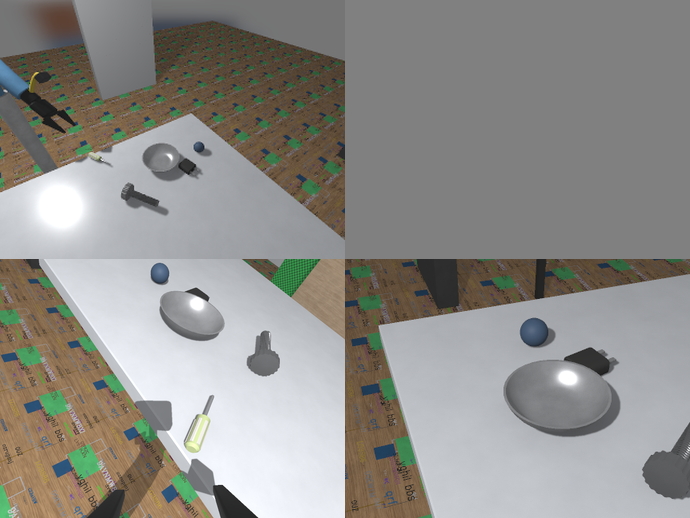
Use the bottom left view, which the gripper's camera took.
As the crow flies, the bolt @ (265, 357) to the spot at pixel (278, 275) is 2.42 metres.
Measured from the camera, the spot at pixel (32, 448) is 1.07 metres away.
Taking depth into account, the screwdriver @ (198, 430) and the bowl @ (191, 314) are 0.27 metres apart.
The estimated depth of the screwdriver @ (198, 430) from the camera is 0.27 metres.
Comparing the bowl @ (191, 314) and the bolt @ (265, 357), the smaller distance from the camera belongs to the bolt.
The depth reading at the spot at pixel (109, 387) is 1.42 metres.
